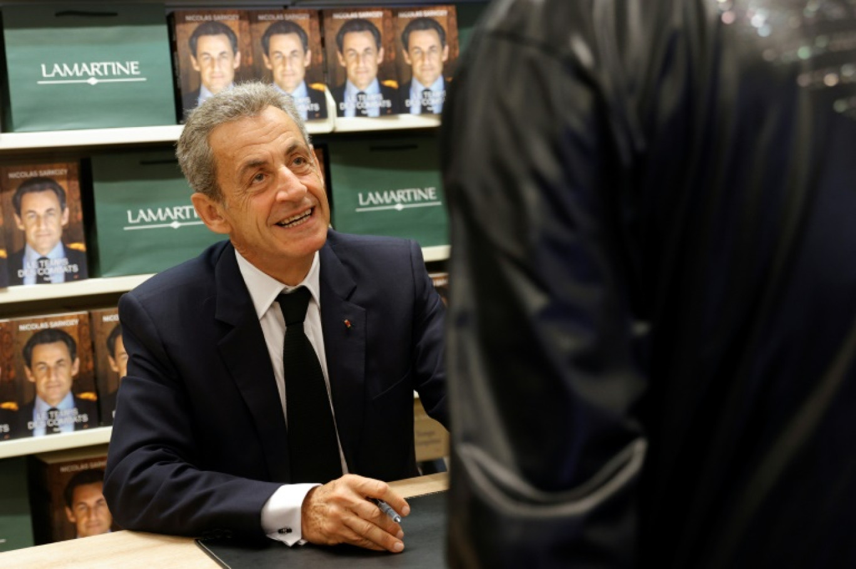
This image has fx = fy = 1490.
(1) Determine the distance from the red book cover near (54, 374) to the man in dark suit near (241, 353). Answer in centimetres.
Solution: 69.8 cm
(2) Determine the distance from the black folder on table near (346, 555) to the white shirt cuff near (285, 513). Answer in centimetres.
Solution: 10.6 cm
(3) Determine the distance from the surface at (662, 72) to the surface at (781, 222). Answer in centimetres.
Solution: 16.0 cm
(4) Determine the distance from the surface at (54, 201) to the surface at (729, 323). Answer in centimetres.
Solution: 182.4 cm
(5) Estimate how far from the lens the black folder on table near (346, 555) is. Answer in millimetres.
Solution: 1857 mm
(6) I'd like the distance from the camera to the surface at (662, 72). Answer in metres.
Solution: 1.244 m
